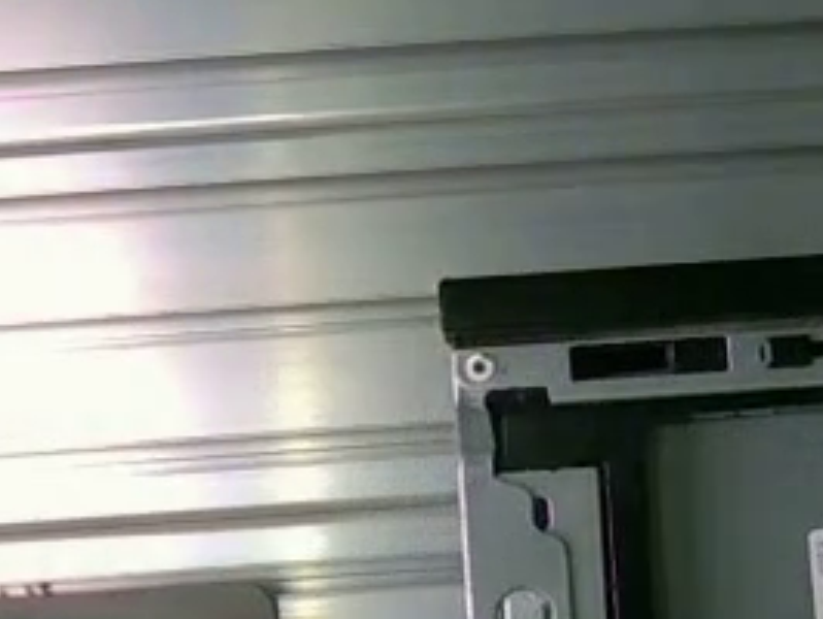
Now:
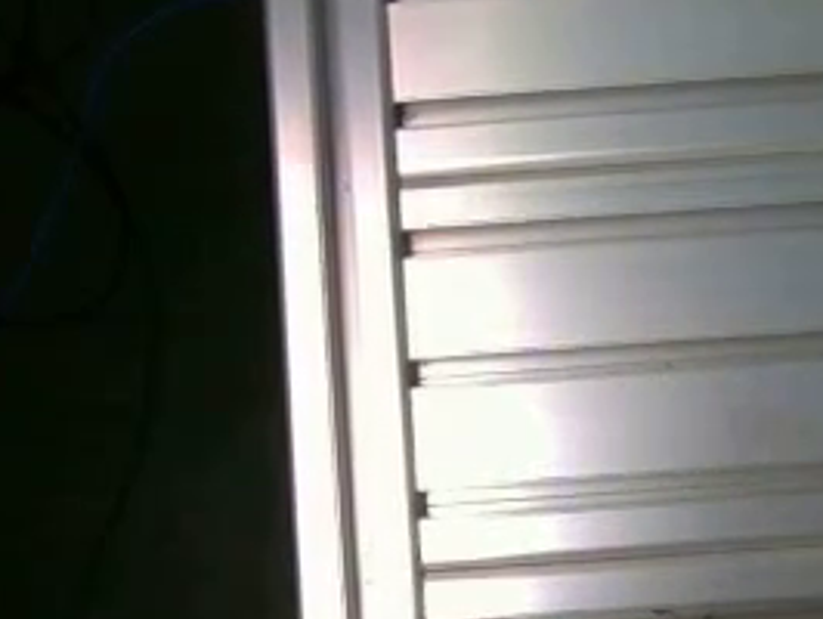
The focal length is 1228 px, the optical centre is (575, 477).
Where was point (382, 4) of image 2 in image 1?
out of view
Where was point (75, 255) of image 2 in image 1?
out of view
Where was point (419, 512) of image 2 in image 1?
out of view
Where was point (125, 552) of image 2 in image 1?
out of view
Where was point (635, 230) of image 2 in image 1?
out of view
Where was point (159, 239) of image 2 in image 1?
out of view
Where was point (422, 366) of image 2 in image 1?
out of view
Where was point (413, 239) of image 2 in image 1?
out of view
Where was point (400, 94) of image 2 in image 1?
out of view
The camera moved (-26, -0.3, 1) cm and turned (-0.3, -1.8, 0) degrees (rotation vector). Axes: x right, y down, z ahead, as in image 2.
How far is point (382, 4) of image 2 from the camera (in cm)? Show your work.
In image 1: out of view, so can't triangulate
Estimated depth ≈ 37.4 cm
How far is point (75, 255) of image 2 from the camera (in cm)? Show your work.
In image 1: out of view, so can't triangulate
Estimated depth ≈ 120.8 cm
